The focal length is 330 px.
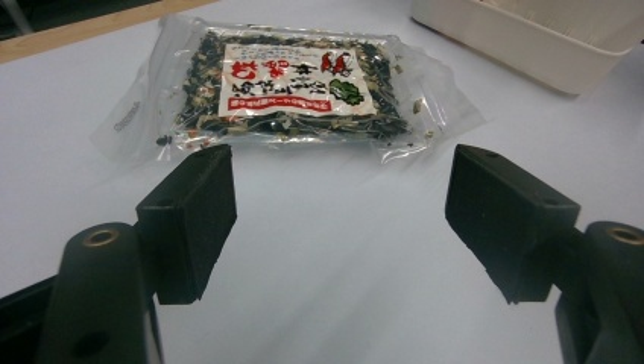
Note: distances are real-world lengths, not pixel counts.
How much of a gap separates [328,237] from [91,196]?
0.485ft

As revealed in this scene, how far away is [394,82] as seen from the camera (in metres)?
0.29

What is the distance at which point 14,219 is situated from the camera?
18.6 centimetres

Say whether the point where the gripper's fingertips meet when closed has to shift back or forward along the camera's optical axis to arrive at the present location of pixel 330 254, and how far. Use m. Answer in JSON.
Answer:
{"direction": "forward", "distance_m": 0.087}

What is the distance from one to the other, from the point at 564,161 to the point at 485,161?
0.24m

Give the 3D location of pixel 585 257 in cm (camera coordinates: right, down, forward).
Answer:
(5.3, 1.5, 6.6)

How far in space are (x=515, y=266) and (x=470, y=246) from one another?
17 mm

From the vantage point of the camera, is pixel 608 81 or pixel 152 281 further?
pixel 608 81

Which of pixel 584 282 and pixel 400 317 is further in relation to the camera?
pixel 400 317

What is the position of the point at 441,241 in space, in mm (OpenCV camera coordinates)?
(76, 38, 210)

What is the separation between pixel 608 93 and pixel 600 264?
0.40 meters

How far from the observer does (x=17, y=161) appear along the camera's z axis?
0.21 m

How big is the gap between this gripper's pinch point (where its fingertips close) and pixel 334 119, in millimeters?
140

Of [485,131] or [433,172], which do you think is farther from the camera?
[485,131]

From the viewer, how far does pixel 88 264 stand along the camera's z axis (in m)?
0.06

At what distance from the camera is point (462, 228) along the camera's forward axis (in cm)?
9.8

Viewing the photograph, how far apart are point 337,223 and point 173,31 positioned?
0.24 metres

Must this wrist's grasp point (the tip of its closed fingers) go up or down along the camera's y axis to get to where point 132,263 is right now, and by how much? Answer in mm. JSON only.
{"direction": "down", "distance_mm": 20}

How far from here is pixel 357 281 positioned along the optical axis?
186 mm

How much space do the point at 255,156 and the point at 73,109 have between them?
0.473 ft

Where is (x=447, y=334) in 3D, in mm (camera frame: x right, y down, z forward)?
(66, 81, 174)

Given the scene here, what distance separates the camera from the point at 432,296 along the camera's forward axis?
0.19 metres

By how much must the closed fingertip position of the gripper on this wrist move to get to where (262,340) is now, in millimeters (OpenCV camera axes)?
(-34, 82, 54)

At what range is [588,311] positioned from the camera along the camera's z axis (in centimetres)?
6.2

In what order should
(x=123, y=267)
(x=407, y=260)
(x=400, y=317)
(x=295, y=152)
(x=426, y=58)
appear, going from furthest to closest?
(x=426, y=58) → (x=295, y=152) → (x=407, y=260) → (x=400, y=317) → (x=123, y=267)

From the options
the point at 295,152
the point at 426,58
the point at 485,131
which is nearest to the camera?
the point at 295,152

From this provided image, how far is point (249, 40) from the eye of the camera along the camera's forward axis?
30.7 cm
